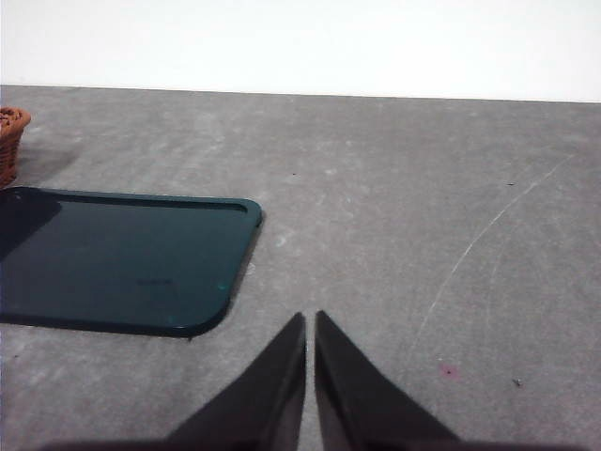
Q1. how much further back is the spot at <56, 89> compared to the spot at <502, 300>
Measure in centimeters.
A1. about 43.3 cm

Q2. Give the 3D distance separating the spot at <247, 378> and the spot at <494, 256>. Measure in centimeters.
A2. about 30.1 cm

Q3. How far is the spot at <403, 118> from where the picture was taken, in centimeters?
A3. about 60.7 cm

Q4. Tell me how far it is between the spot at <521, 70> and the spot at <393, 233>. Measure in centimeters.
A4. about 44.5 cm

